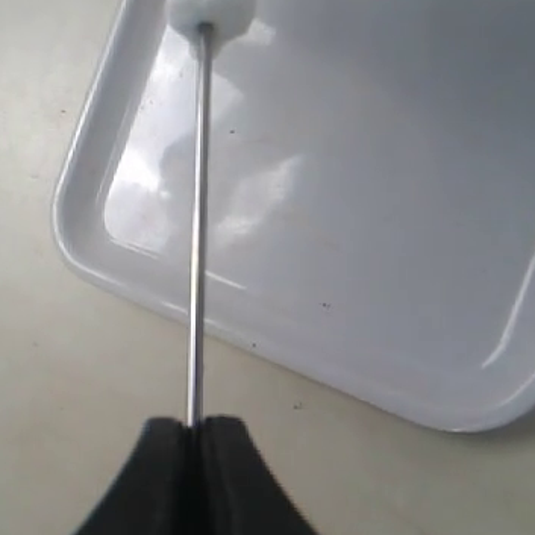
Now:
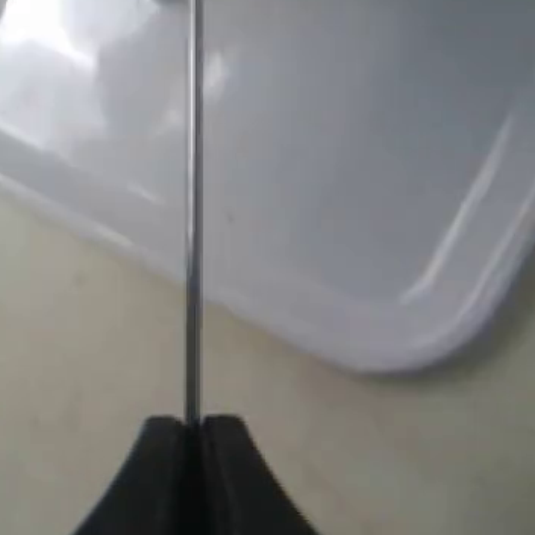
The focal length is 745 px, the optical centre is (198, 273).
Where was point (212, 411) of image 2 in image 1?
[320, 476]
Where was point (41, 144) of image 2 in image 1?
[159, 256]
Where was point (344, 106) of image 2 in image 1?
[414, 208]
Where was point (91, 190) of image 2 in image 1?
[203, 290]
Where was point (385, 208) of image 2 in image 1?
[458, 289]
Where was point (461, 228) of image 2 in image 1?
[526, 302]
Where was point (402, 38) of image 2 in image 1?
[458, 150]
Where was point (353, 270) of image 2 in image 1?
[435, 344]
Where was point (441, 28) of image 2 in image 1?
[491, 140]
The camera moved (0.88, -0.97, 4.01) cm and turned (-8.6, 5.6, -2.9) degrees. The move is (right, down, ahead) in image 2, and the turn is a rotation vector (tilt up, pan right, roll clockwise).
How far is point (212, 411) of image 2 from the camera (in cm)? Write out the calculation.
Same point in image 1: (320, 476)
Lens distortion: small
Without the rotation = (320, 476) rotated by (8.6, -5.6, 2.9) degrees = (236, 362)
Shift in y = 362 - 411 = -49 px
Pixels from centre = 362 - 273 = 89 px
Depth = (focal length * move down - pixels from centre * move ahead) / shift = (745 * (-0.97) - 89 * 4.01) / (-49) = (-722.65 - 356.89) / (-49) = -1079.54 / (-49) = 22.0 cm
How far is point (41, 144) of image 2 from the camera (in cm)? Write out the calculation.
Same point in image 1: (159, 256)
Lens distortion: small
Without the rotation = (159, 256) rotated by (8.6, -5.6, 2.9) degrees = (88, 138)
Shift in x = 88 - 41 = 47 px
Pixels from centre = 88 - 198 = -110 px
Depth = (focal length * move right - pixels from centre * move ahead) / shift = (745 * 0.88 - (-110) * 4.01) / 47 = (655.6 - (-441.1)) / 47 = 1096.7 / 47 = 23.3 cm
